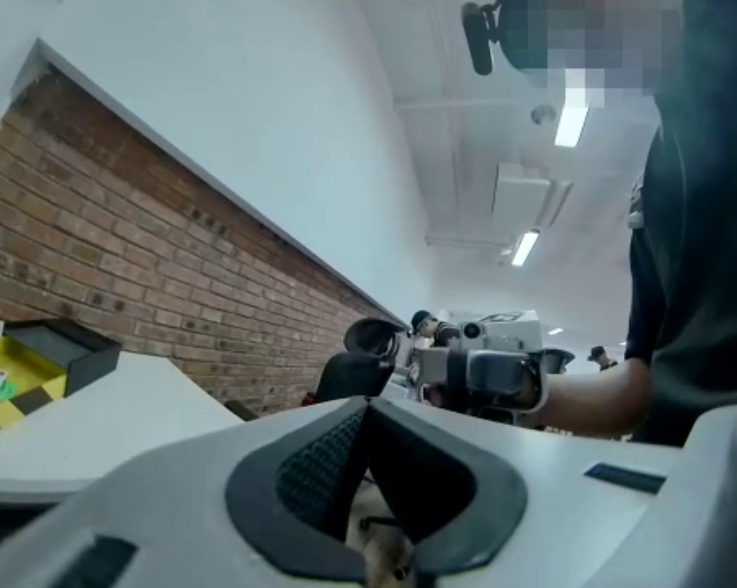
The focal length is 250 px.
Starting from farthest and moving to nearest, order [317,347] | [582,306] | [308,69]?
1. [582,306]
2. [317,347]
3. [308,69]

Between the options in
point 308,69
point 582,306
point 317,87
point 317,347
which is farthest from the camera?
point 582,306

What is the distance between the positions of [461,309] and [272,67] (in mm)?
4616

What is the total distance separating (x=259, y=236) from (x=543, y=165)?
293.8 cm

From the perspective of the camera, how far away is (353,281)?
71.16 inches

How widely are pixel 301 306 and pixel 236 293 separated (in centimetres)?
50.4

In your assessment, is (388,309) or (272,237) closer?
(272,237)

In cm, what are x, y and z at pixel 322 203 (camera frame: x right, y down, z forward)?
(-25.3, -50.2, 129.9)

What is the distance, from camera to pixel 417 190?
2969 millimetres

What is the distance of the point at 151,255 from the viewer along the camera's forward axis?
0.684 metres

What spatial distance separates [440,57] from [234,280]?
223.2 cm

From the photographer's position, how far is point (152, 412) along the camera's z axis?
438 millimetres

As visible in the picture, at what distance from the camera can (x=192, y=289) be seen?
2.804 feet

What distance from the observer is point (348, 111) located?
1.328 meters

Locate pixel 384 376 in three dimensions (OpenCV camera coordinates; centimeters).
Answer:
(6.9, 34.9, 102.1)

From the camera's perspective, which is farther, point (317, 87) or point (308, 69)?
point (317, 87)

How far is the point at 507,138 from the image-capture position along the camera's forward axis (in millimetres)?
2062

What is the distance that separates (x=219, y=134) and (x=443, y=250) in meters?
4.271

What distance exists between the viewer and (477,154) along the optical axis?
2376 millimetres

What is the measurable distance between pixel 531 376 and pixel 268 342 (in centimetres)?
132.2

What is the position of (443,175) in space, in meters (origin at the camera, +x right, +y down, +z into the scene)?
(0.933, -1.450, 2.778)

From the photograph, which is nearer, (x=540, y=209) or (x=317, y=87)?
(x=317, y=87)

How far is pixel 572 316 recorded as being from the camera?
12.438 ft
